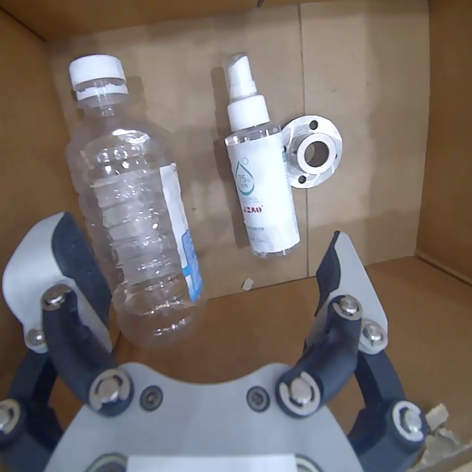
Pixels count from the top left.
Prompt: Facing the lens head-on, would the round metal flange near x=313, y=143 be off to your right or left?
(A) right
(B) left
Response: (B)

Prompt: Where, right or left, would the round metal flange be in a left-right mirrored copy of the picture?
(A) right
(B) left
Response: (B)

